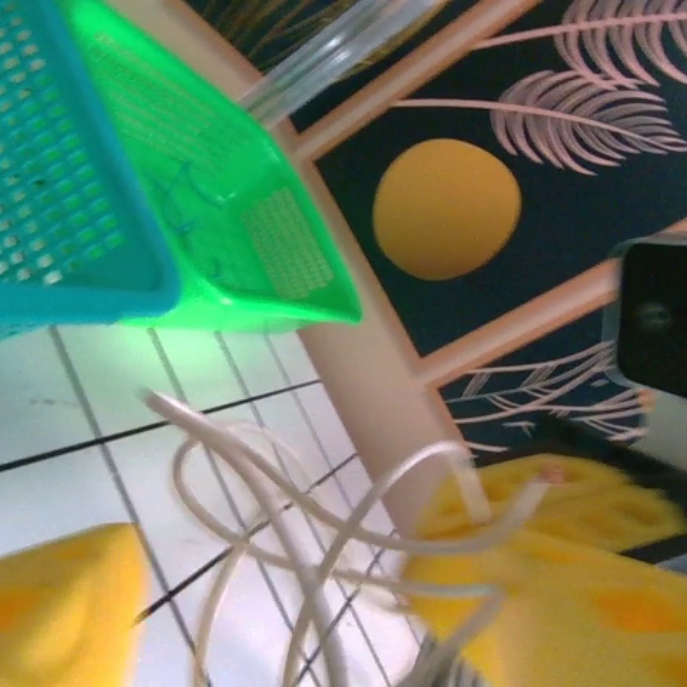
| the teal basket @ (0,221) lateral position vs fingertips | 16.8 centimetres to the left |
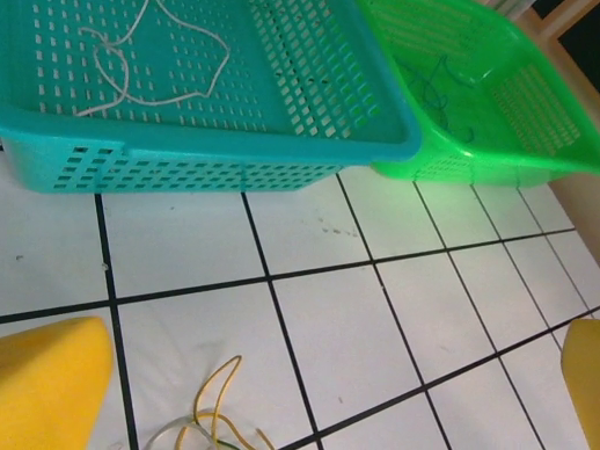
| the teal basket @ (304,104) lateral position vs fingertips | 2.4 centimetres to the left |
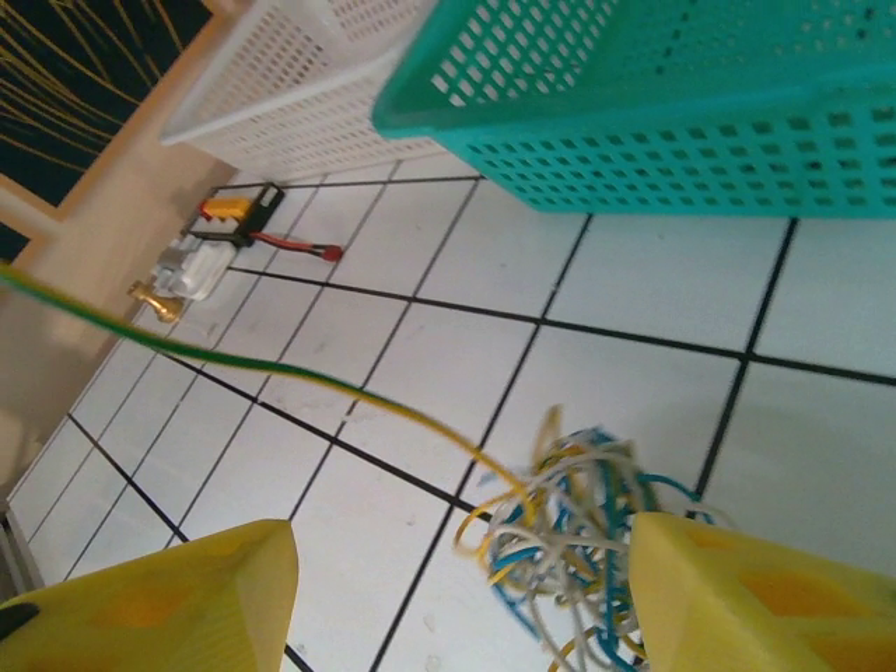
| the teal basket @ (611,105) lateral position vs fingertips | 5.0 centimetres to the right |
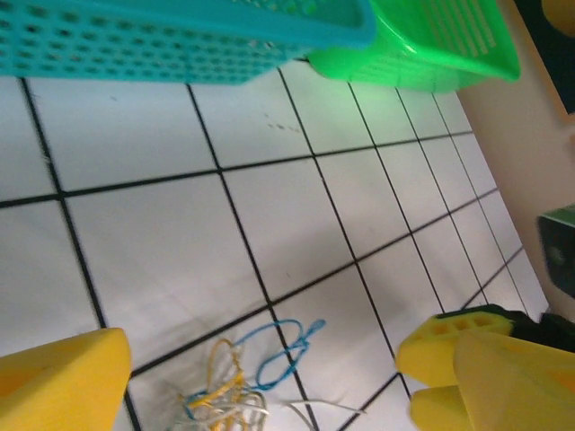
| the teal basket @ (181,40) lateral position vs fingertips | 5.5 centimetres to the left |
